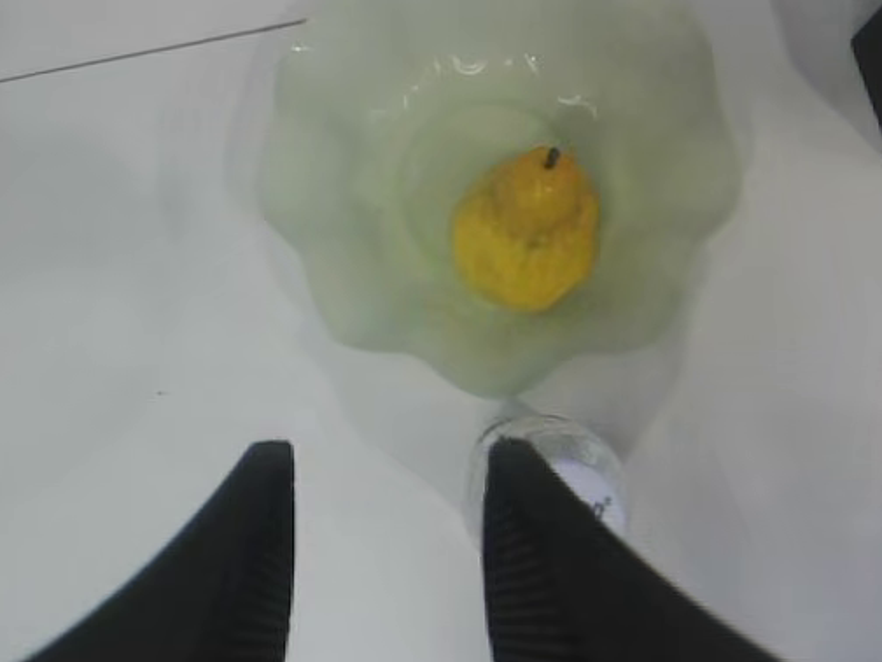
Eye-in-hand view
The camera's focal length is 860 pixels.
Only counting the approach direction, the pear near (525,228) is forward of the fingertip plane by 250 millimeters.
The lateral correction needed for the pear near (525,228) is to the right.
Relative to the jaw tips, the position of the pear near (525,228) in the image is higher.
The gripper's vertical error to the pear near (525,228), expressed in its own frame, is 40 millimeters down.
